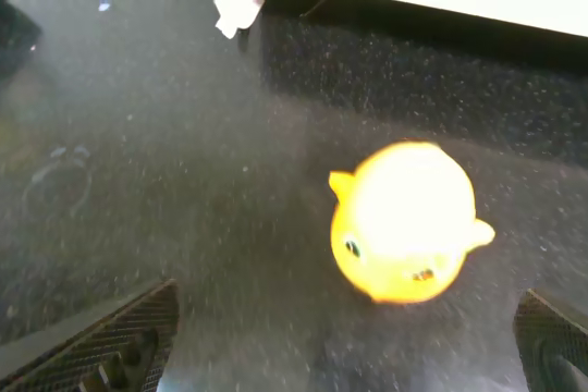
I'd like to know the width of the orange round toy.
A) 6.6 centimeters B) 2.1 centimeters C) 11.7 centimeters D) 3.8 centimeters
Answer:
A) 6.6 centimeters
